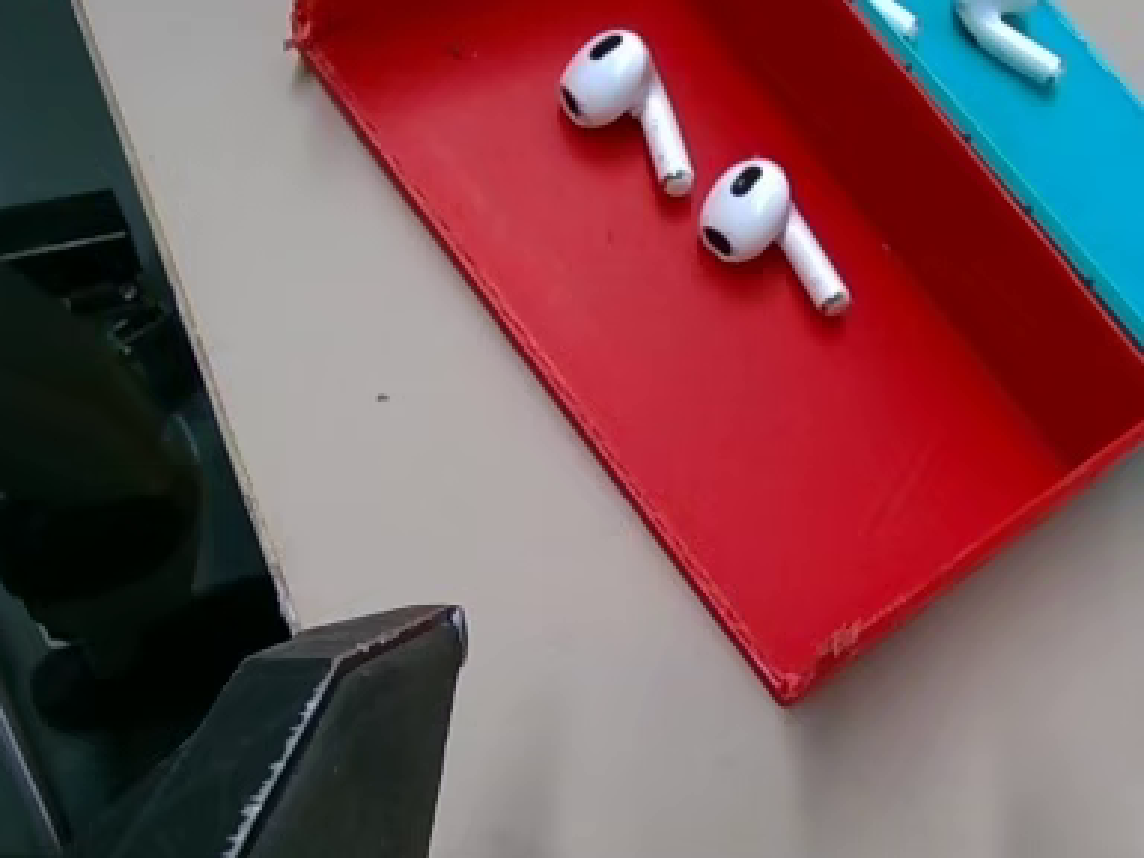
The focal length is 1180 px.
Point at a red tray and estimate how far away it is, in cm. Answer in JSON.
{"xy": [826, 472], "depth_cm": 20.2}
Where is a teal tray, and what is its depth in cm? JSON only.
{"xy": [1142, 224], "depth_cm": 23.9}
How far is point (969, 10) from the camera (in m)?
0.243
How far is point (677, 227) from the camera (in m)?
0.213
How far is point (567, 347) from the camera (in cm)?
20.0
